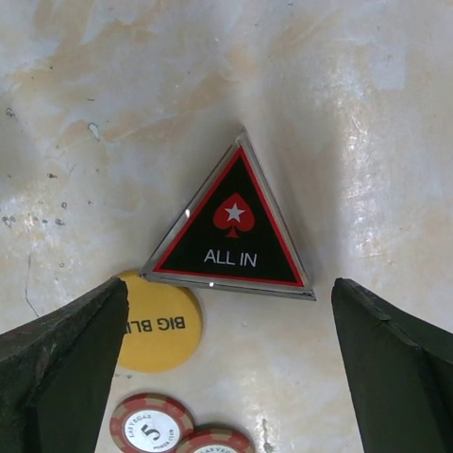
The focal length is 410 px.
(1) Which way is the yellow button from the fingertips, left or right, and how far?
Solution: left 28 millimetres
